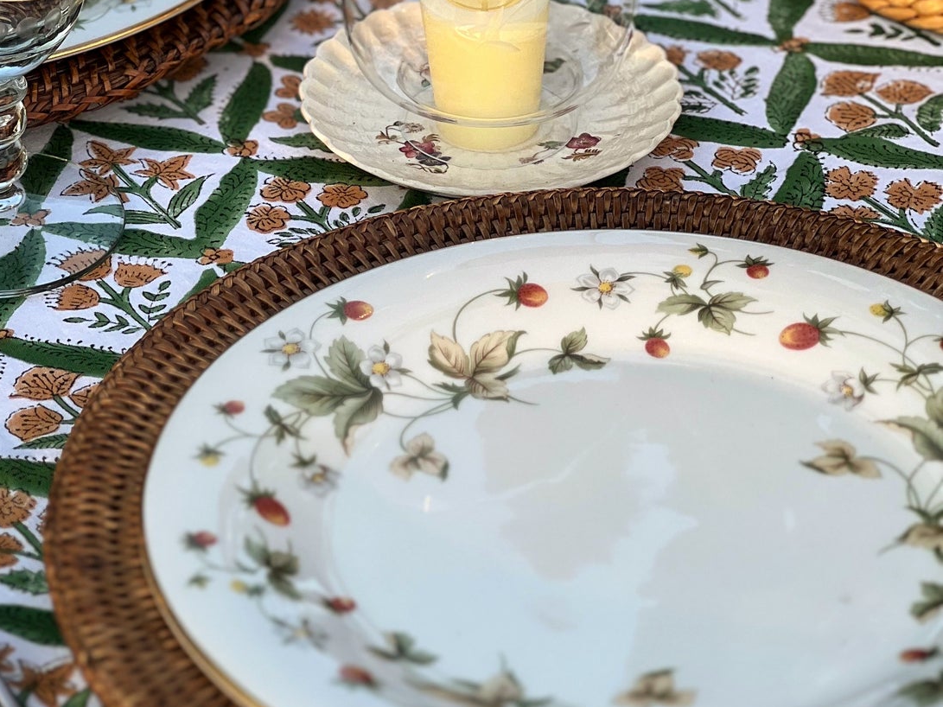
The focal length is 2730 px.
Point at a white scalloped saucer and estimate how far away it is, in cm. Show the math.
Position in the image: (525, 167)
Endpoints: (306, 117), (672, 123)
Size in pixels = √((672 - 306)² + (123 - 117)²) = 366 px
Actual size ≈ 13.2 cm
Distance from the camera = focal length × actual size / size in pixels = 2730 × 13.2 / 366 = 98.5 cm
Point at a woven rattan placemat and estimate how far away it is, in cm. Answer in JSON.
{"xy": [146, 47], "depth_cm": 101.2}
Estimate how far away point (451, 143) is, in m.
0.974
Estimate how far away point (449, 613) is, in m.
0.801
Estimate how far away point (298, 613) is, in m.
0.791
